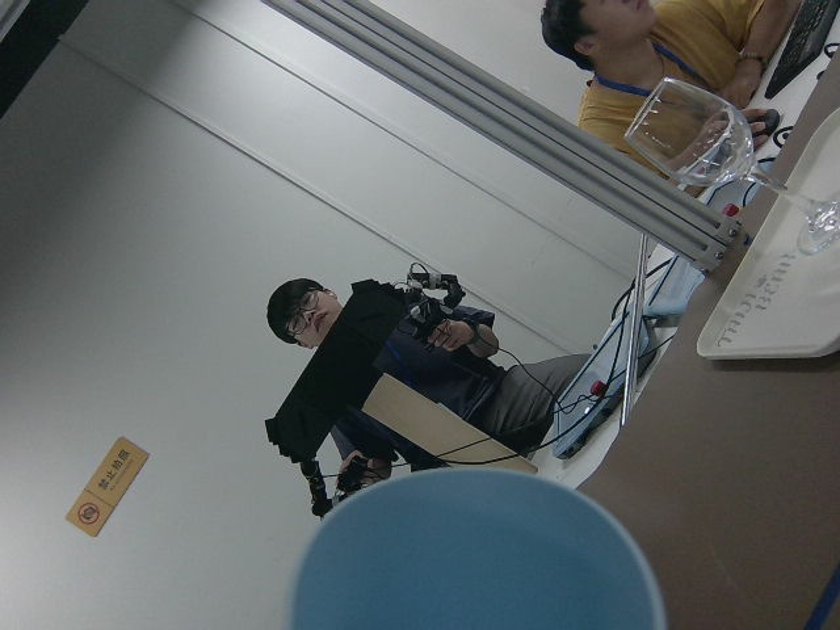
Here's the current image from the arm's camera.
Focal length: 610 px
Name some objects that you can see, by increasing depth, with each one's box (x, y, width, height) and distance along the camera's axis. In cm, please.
clear wine glass: [625, 77, 215, 178]; 52.6 cm
white plastic tray: [697, 110, 143, 250]; 54.9 cm
black keyboard: [765, 0, 75, 98]; 122.8 cm
yellow sign: [66, 437, 82, 100]; 246.1 cm

